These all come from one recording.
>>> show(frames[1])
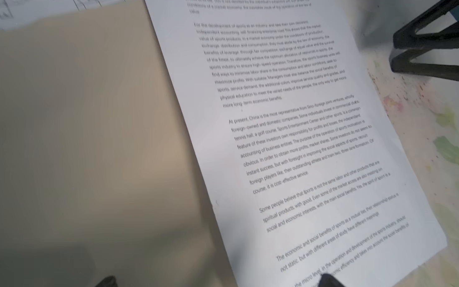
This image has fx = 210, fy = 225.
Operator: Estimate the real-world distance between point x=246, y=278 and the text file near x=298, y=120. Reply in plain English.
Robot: I'd say 12.6 cm.
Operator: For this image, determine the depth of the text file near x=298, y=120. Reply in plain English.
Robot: 19.1 cm from the camera.
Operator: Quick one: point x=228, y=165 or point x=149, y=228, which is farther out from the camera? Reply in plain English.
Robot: Point x=228, y=165 is more distant.
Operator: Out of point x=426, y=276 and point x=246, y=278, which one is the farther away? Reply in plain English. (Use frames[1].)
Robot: My answer is point x=426, y=276.
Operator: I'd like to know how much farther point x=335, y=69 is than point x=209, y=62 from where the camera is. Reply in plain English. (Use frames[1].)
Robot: Point x=335, y=69 is farther by 5.0 cm.
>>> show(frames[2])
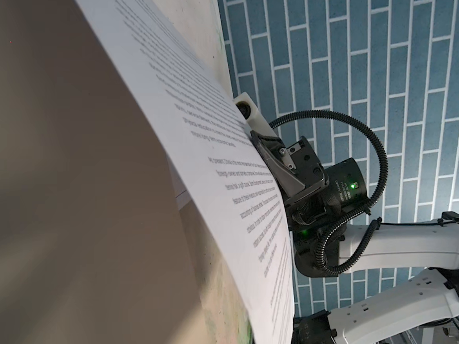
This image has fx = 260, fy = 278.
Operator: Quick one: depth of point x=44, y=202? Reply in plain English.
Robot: Around 10.2 cm.
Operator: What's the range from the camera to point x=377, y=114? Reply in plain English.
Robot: The depth is 58.1 cm.
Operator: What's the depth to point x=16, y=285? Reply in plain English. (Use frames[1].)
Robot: About 9.4 cm.
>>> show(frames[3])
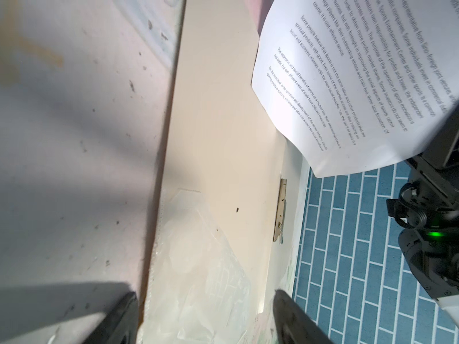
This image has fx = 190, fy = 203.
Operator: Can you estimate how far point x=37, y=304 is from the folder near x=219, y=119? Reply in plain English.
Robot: approx 13.3 cm
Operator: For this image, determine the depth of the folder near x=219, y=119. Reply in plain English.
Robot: 14.7 cm, roughly.
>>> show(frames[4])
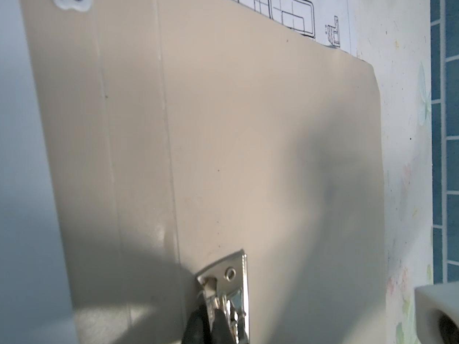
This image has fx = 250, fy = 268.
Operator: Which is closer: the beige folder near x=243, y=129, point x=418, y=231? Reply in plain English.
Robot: That would be the beige folder near x=243, y=129.
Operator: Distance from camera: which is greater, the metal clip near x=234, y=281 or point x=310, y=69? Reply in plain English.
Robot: It would be point x=310, y=69.
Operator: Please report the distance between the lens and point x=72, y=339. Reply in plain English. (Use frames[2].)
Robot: Around 9.9 cm.
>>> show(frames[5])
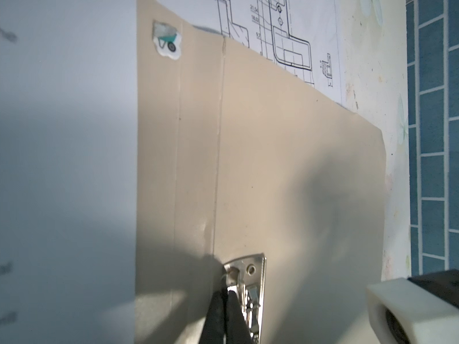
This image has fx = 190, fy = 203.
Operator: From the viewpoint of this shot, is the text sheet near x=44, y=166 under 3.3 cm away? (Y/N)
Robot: N
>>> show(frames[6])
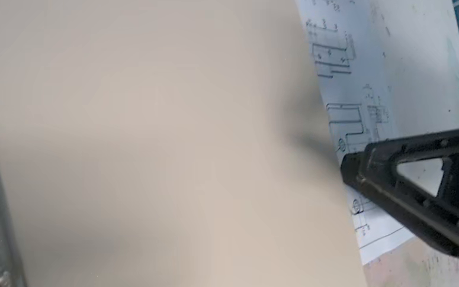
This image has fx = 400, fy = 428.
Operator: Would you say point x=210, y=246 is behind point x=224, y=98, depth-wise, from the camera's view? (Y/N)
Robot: N
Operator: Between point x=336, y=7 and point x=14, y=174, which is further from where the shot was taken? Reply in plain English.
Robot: Farther: point x=336, y=7
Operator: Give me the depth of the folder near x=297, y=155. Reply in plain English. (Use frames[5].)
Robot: The folder near x=297, y=155 sits about 14.1 cm away.
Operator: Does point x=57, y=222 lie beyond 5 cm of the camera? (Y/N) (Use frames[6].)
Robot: Y
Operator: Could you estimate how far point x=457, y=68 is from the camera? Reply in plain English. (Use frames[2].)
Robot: I'd say 52.9 cm.
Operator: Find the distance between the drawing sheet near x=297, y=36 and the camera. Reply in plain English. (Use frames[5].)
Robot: That's 15.4 cm.
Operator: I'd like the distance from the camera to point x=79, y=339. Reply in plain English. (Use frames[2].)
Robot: Around 10.2 cm.
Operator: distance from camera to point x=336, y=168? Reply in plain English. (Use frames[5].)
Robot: It's about 18.3 cm away.
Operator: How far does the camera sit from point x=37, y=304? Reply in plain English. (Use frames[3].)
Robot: Around 5.2 cm.
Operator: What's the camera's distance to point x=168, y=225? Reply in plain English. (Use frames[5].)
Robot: Its depth is about 8.2 cm.
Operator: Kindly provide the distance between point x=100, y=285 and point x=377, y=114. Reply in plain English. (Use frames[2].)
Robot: About 62.9 cm.
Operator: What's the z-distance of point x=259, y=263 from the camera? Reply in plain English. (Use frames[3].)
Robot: Somewhere near 28.7 cm.
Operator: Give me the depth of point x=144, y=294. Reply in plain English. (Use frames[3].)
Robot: Close to 9.3 cm.
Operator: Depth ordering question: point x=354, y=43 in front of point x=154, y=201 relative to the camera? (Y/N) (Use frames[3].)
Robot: N
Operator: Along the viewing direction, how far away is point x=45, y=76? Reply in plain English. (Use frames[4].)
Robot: Point x=45, y=76 sits about 6.3 cm away.
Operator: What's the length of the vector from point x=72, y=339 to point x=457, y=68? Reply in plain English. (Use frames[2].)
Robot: 73.2 cm or so.
